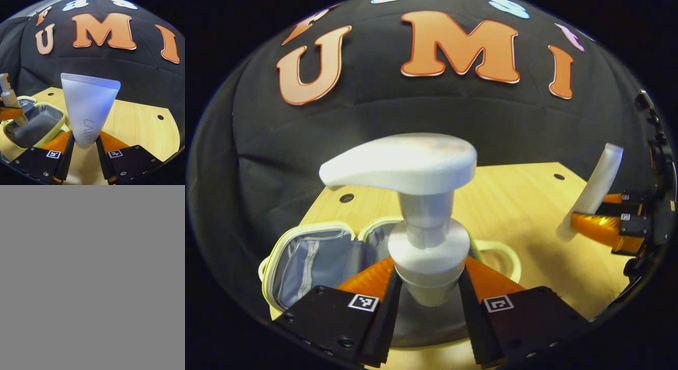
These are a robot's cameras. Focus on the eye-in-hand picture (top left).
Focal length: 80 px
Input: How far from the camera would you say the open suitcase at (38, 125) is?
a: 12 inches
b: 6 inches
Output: a
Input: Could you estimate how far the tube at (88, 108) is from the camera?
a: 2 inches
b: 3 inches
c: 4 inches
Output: b
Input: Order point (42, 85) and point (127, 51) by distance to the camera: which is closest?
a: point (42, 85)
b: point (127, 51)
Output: b
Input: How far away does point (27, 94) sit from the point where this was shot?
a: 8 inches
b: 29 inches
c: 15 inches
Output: b
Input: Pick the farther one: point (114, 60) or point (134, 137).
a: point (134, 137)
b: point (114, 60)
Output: b
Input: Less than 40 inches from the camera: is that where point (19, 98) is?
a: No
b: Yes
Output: b
